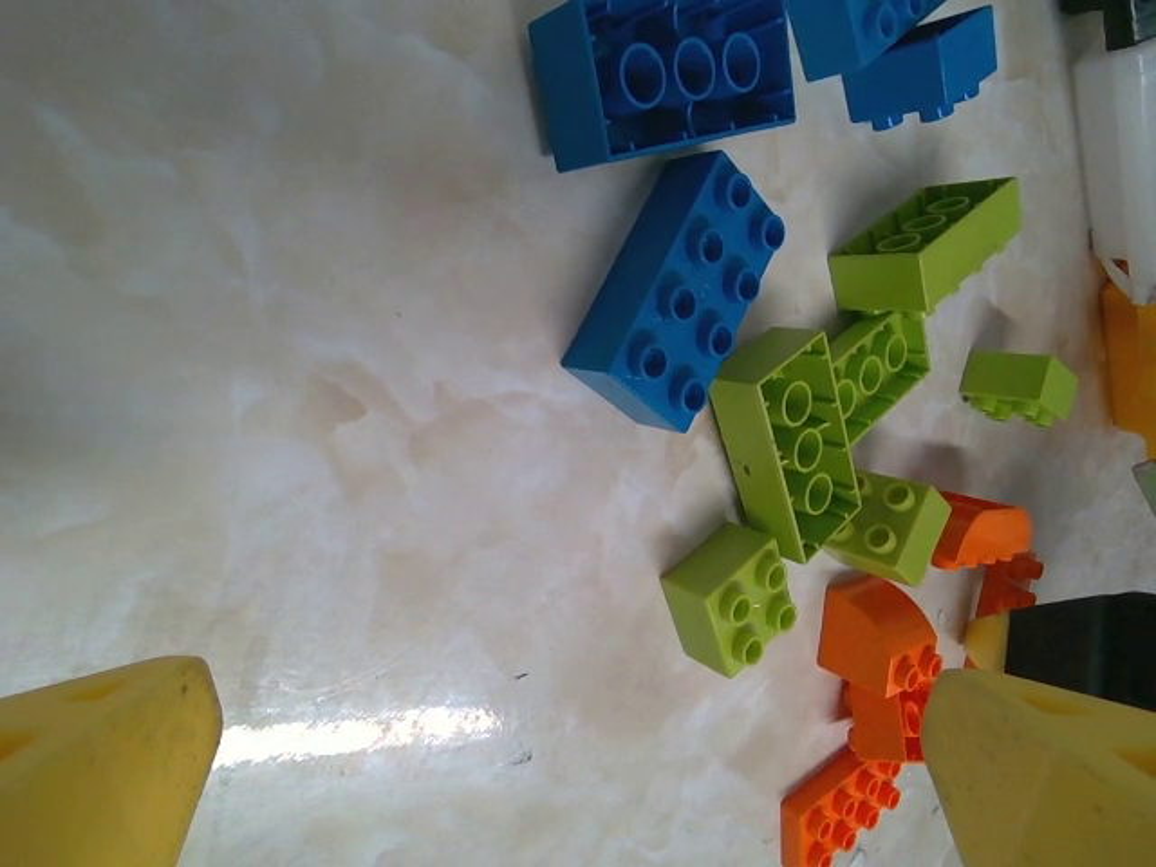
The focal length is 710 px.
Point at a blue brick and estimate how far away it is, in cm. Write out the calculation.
Location: (652, 344)
Edges: (620, 408), (742, 176)
Size in the image = √((742 - 620)² + (408 - 176)²) = 262 px
Actual size ≈ 6.4 cm
Depth = focal length · actual size / size in the image = 710 · 6.4 / 262 = 17.3 cm
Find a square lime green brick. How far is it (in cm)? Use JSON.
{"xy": [728, 596], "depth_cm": 20.0}
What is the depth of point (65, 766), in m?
0.067
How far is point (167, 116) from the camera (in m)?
0.122
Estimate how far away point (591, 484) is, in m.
0.191
